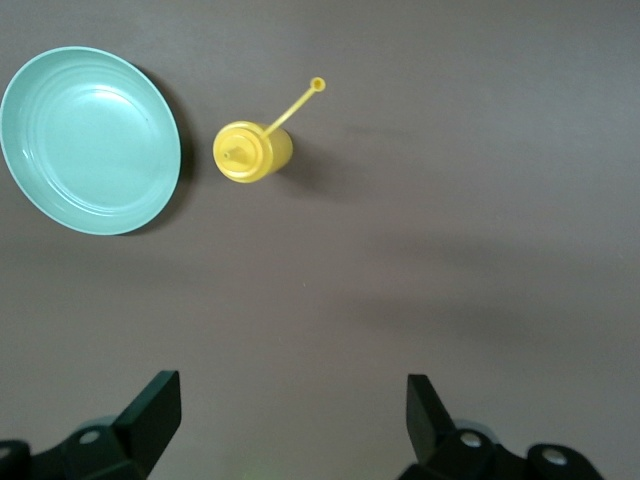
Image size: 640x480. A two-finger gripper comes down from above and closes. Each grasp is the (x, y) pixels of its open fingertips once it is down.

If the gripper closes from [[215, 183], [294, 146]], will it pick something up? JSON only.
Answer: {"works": true}

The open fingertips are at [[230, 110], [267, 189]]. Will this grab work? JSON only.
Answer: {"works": true}

